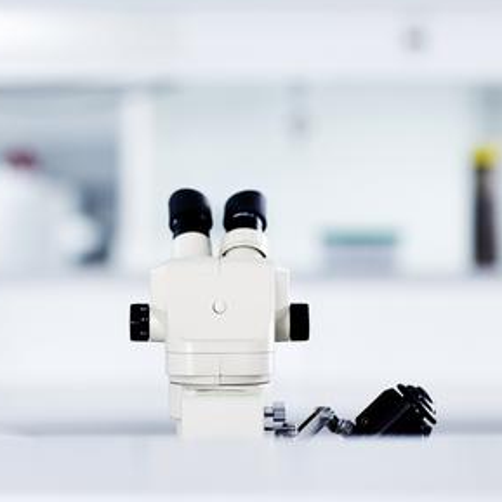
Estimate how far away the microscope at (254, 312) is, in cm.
184.7
